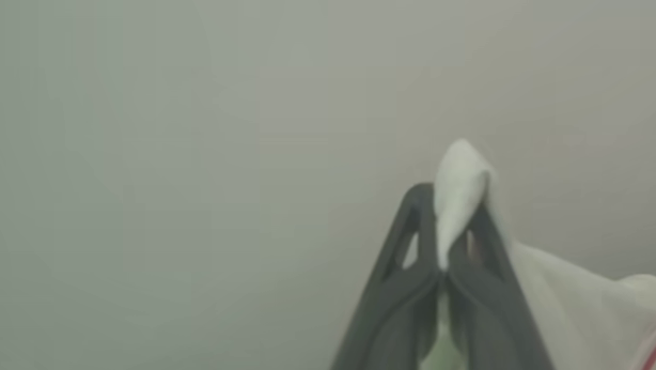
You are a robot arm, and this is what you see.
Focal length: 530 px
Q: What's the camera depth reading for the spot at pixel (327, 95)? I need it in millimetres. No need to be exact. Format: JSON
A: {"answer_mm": 387}
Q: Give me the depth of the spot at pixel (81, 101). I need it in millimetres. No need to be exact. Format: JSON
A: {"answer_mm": 394}
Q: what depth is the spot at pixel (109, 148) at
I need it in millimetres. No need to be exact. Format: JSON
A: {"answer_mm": 408}
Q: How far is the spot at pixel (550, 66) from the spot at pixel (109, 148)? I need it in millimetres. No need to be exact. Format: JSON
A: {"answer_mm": 323}
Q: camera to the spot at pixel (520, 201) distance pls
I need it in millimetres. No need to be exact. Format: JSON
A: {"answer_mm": 418}
